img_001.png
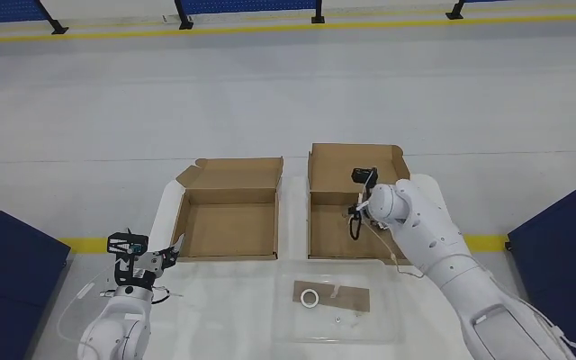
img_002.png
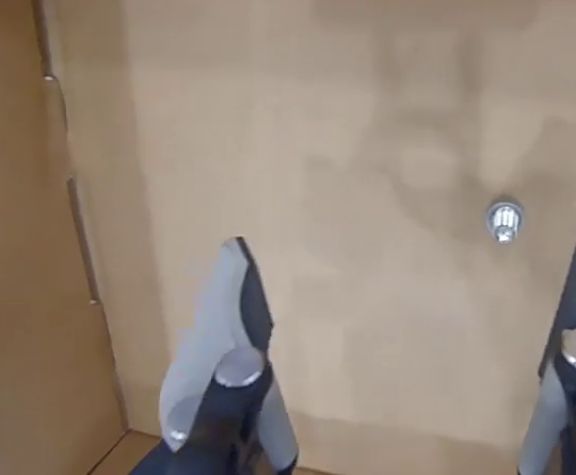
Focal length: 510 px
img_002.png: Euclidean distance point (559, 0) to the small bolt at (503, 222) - 69 millimetres
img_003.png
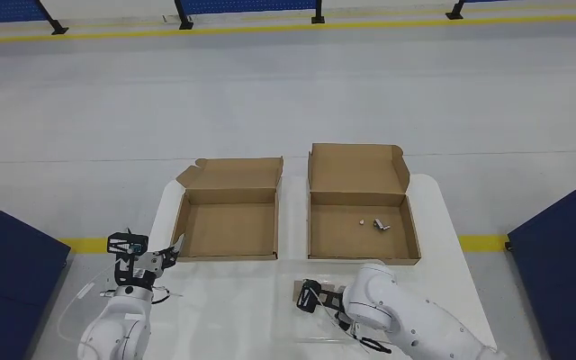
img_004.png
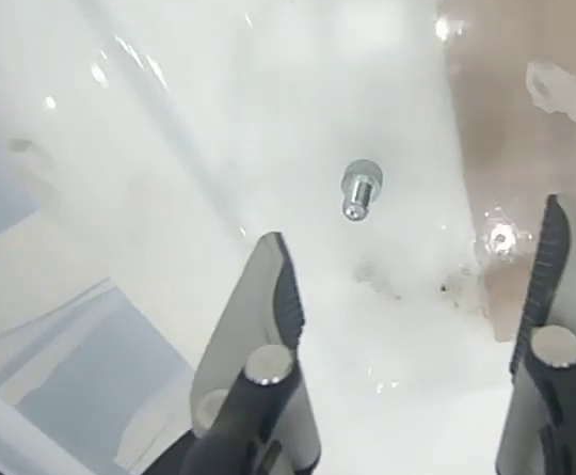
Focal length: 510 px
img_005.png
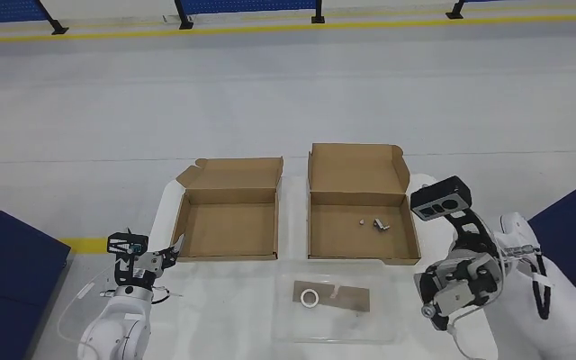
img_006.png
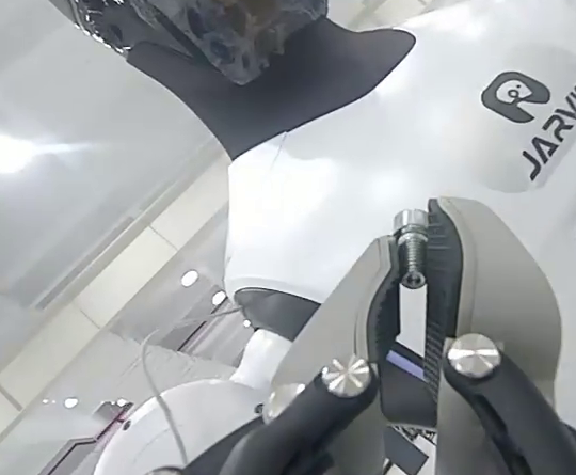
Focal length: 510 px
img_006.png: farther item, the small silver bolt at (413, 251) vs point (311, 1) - Point (311, 1)
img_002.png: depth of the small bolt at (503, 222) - 159 millimetres
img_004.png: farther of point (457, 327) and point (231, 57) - Point (457, 327)
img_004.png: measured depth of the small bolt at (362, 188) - 160 millimetres
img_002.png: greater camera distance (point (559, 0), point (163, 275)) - Point (163, 275)
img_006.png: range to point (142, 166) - 4785 millimetres
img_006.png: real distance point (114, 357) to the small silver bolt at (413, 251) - 5399 millimetres
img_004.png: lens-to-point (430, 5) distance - 134 millimetres
